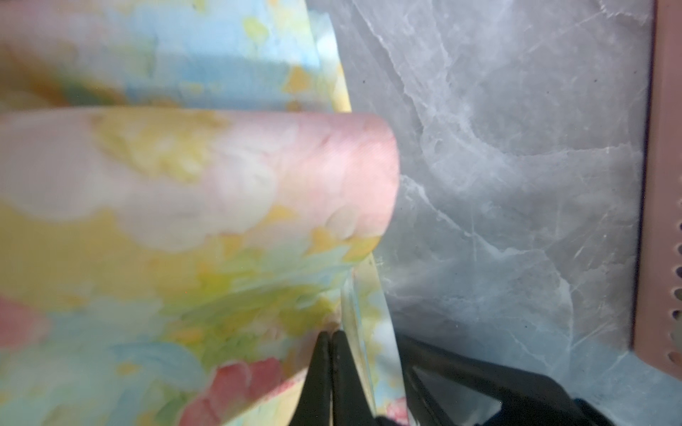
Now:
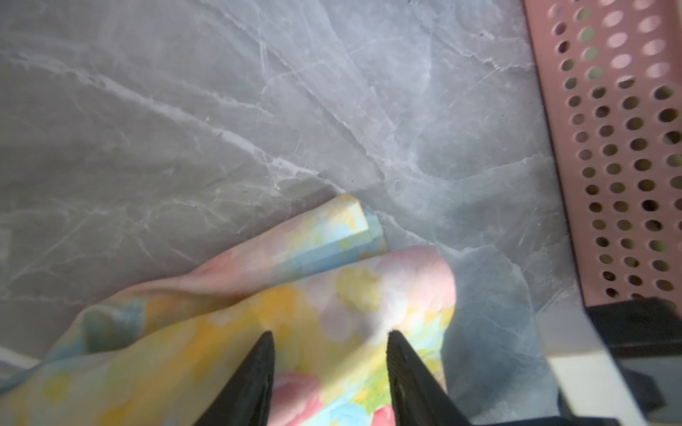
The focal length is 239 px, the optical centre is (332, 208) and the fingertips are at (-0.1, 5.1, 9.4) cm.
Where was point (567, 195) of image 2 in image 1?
[650, 205]
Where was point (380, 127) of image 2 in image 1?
[430, 57]
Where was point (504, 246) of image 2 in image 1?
[557, 255]
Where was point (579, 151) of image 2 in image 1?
[678, 154]
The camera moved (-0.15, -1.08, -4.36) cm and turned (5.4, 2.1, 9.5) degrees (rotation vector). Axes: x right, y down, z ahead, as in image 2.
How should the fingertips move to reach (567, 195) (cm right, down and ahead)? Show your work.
In image 1: (650, 205)
Lens distortion: small
Without the rotation = (650, 205) rotated by (-5.4, -2.1, -9.5) degrees = (622, 178)
Disparity in x = 622 − 567 = 55 px
Pixels from centre = 622 − 332 = 290 px
Depth = (focal length × move right − pixels from centre × move ahead) / disparity = (239 × (-0.15) − 290 × (-4.36)) / 55 = (-35.85 − (-1264.4)) / 55 = 1228.55 / 55 = 22.3 cm
Right of the camera = (x − centre x) × depth / focal length = (567 − 332) × 22.3 / 239 = 21.9 cm
Down from the camera = (y − centre y) × depth / focal length = (195 − 208) × 22.3 / 239 = -1.2 cm
From the fingertips = (right, down, depth) − fingertips = (21.9, -1.2, 22.3) − (-0.1, 5.1, 9.4) = (22.0, -6.3, 12.9) cm
If I closed now, would that point be between the fingertips? no
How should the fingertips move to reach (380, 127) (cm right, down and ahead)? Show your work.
In image 1: (430, 57)
Lens distortion: small
Without the rotation = (430, 57) rotated by (-5.4, -2.1, -9.5) degrees = (392, 76)
Disparity in y = 76 − 127 = -51 px
Pixels from centre = 76 − 208 = -132 px
Depth = (focal length × move down − pixels from centre × move ahead) / disparity = (239 × (-1.08) − (-132) × (-4.36)) / (-51) = (-258.12 − 575.52) / (-51) = -833.64 / (-51) = 16.3 cm
Right of the camera ≈ 3.3 cm
Down from the camera ≈ -5.3 cm
From the fingertips = (right, down, depth) − fingertips = (3.3, -5.3, 16.3) − (-0.1, 5.1, 9.4) = (3.4, -10.4, 6.9) cm
If I closed now, would that point be between the fingertips? no
